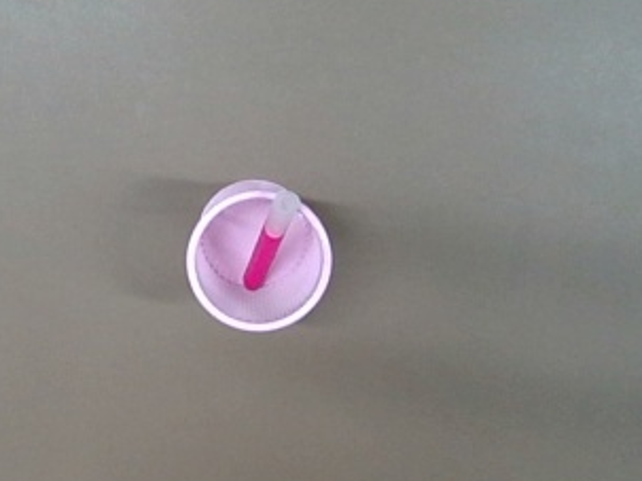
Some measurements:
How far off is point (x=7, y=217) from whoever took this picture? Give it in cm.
around 58.1cm
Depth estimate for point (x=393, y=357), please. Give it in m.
around 0.631m
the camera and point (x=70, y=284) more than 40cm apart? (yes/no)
yes
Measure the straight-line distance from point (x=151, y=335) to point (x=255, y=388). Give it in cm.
around 8.9cm
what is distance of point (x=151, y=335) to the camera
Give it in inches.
around 24.0in
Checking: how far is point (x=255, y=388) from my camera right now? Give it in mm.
around 625mm
